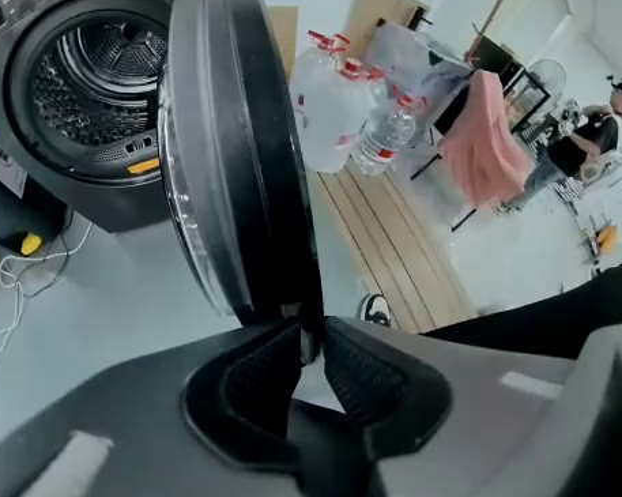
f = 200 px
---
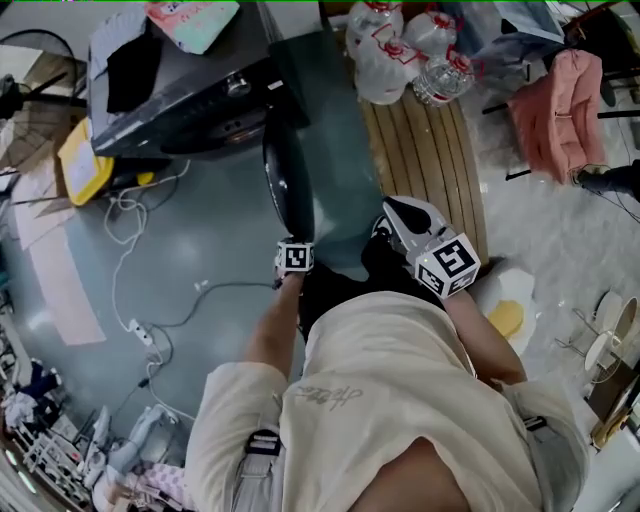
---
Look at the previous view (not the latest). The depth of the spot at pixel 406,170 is 118 centimetres.
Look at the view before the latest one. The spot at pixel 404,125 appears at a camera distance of 86 centimetres.
